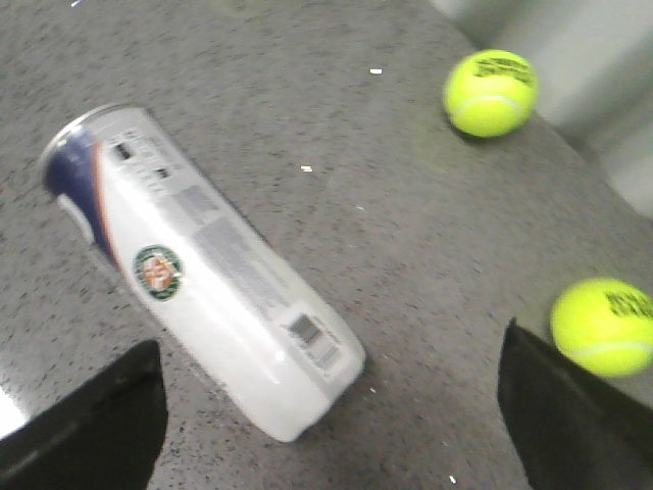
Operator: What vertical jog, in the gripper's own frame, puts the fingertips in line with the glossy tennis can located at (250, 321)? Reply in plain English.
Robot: In the tool frame, the vertical correction needed to align with the glossy tennis can located at (250, 321) is 6.1 cm down.
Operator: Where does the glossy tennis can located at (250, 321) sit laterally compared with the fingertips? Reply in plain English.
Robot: The left-right offset of the glossy tennis can with respect to the end effector is 4.1 cm left.
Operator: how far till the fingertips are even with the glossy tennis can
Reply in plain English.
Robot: The approach-axis offset between the TCP and the glossy tennis can is 12.6 cm.
